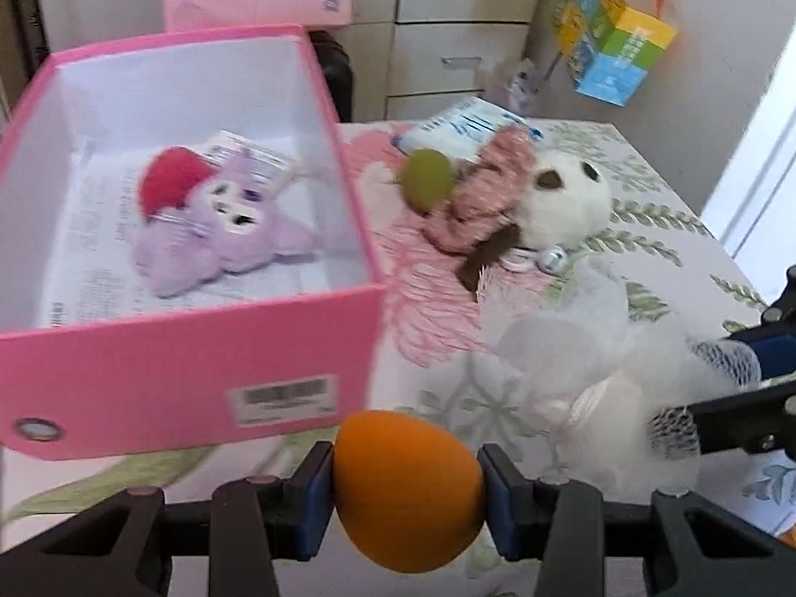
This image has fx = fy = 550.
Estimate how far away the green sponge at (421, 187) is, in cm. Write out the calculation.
True span ≈ 4.9 cm
Endpoints: (410, 208), (441, 152)
Span in pixels = √((441 − 410)² + (208 − 152)²) = 64 px
Depth = focal length × true span ÷ span in pixels = 550 × 4.9 ÷ 64 = 42.1 cm
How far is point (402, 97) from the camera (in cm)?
118.6
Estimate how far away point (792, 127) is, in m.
0.654
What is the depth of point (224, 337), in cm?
20.6
